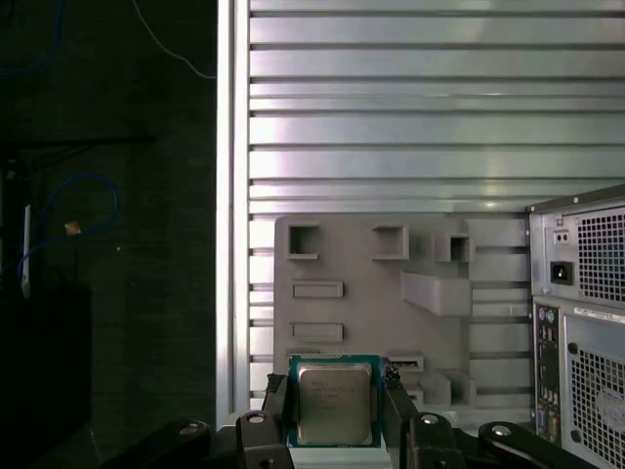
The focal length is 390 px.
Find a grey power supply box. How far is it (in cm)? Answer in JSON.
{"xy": [576, 230], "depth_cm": 37.6}
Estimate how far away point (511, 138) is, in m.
0.446
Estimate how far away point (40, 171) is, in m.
1.281
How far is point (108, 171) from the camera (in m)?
1.288
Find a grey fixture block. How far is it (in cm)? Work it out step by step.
Pixel: (445, 297)
Endpoints: (434, 313), (438, 276)
Span in the image = √((438 − 434)² + (313 − 276)²) = 37 px
True span ≈ 2.9 cm
Distance from the camera = focal length × true span ÷ span in the image = 390 × 2.9 ÷ 37 = 30.6 cm
